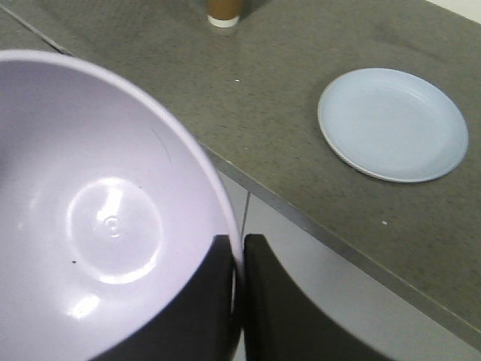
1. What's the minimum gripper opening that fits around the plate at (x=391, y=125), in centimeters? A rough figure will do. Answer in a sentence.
The plate at (x=391, y=125) has a width of 22 cm.
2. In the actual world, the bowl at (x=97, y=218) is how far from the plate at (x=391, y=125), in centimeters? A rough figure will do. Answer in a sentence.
distance from the bowl at (x=97, y=218) to the plate at (x=391, y=125) is roughly 53 cm
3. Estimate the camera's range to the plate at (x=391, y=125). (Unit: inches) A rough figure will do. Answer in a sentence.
Measured from the camera, the plate at (x=391, y=125) is 23 in away.
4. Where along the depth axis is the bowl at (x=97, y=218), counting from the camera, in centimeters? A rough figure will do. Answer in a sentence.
Seen from the camera, the bowl at (x=97, y=218) lies at a depth of 17 cm.
